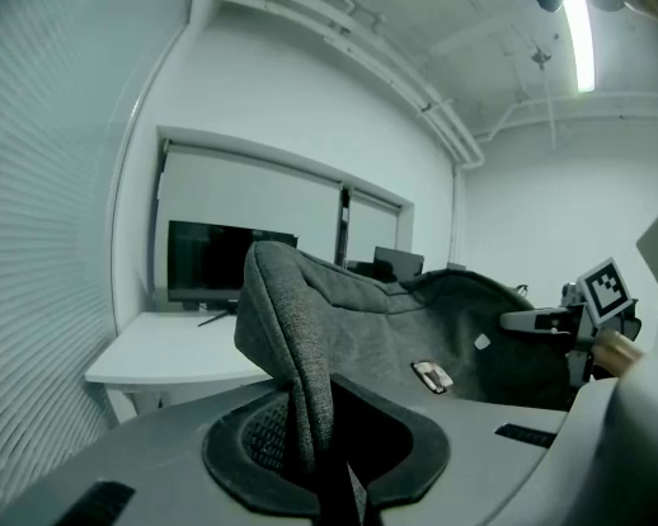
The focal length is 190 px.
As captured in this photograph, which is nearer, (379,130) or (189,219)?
(189,219)

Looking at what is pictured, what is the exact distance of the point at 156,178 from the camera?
33.44 inches

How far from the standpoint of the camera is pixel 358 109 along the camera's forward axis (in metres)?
1.442

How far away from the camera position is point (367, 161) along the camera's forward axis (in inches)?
59.40

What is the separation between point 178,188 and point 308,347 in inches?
50.99

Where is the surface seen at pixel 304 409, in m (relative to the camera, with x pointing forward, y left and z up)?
(0.076, 0.011, -0.070)

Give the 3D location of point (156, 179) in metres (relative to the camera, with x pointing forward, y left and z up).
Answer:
(0.852, 1.001, 0.520)

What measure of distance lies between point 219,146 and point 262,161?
297mm

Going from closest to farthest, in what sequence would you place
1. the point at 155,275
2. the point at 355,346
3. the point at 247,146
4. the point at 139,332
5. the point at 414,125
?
the point at 355,346
the point at 139,332
the point at 155,275
the point at 247,146
the point at 414,125

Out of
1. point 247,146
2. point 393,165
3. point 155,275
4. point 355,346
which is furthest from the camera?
point 393,165

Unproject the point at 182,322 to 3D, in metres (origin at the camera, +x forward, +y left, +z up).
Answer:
(0.731, 0.688, -0.269)

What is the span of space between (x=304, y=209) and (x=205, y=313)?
95.8 cm

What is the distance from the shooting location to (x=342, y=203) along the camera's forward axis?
5.330 feet

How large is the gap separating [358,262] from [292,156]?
40.53 inches

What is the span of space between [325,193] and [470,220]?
7.784 ft

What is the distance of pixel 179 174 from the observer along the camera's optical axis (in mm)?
912

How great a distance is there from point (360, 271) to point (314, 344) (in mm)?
1699

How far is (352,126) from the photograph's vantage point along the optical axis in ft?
4.617

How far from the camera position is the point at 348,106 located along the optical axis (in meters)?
1.380

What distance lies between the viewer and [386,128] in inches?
64.41

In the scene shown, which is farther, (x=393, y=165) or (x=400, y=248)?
(x=400, y=248)

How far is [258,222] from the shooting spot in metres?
1.206

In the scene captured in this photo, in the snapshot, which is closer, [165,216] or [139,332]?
[139,332]
